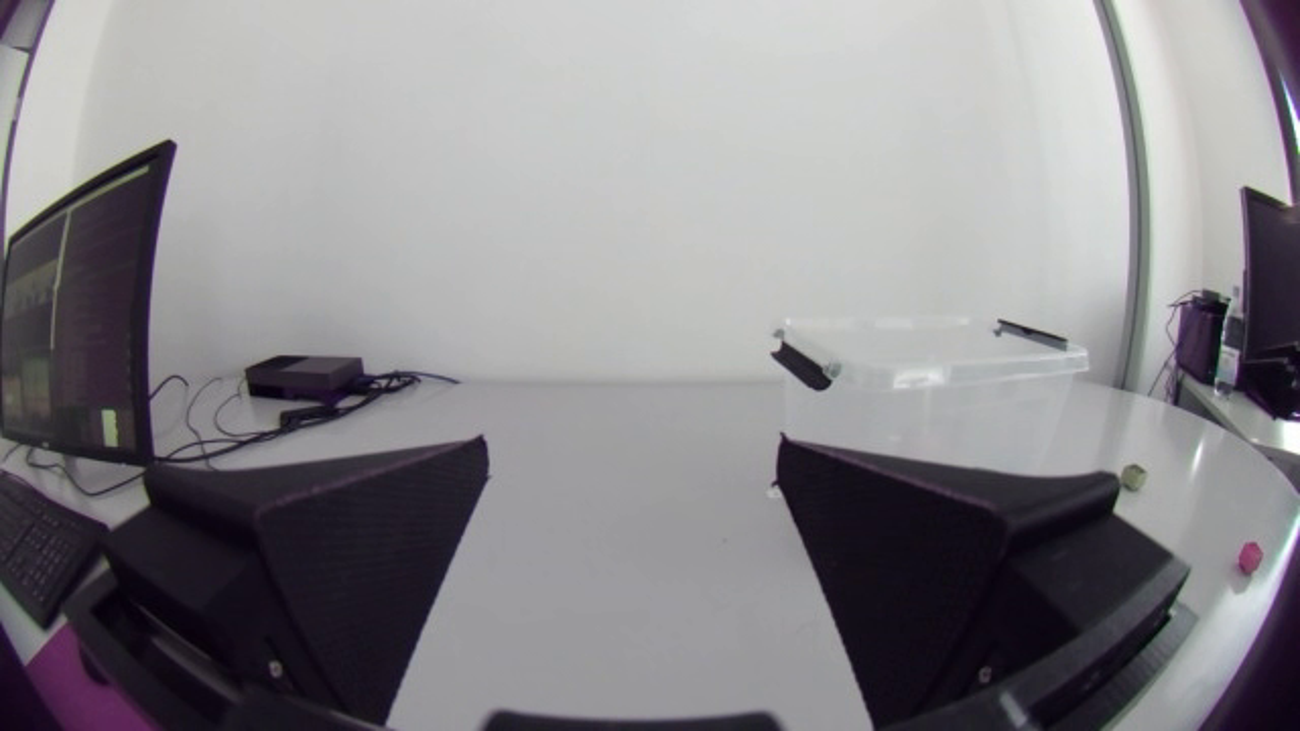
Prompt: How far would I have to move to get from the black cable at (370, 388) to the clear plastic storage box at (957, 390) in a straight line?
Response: Roughly 84.0 centimetres in a straight line.

